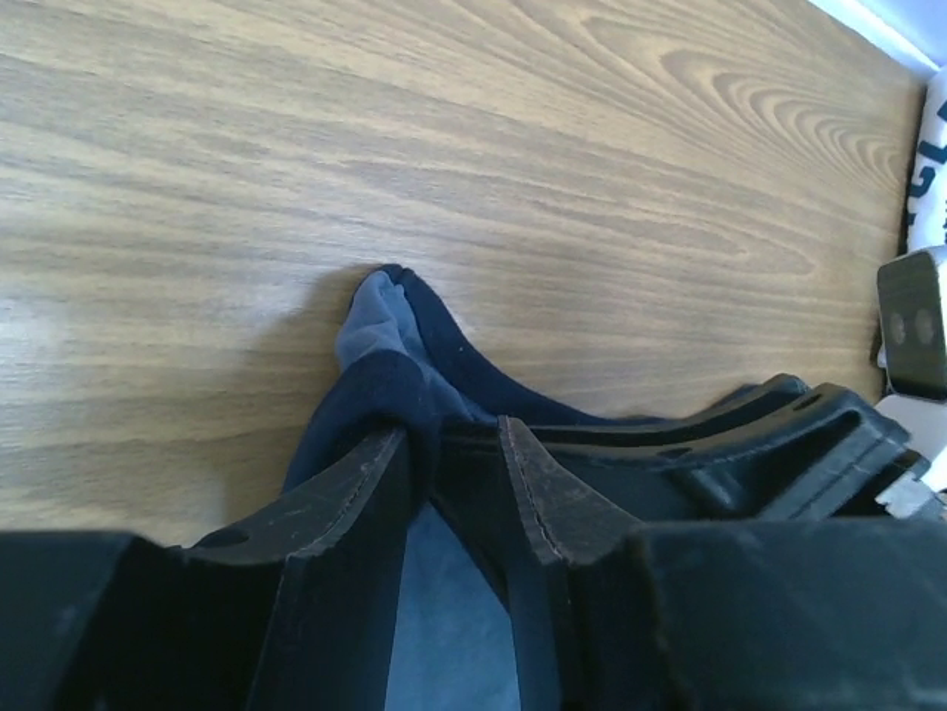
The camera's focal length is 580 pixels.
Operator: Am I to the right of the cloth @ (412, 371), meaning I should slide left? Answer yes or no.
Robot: yes
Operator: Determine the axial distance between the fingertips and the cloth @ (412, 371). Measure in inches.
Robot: ~0.4 in
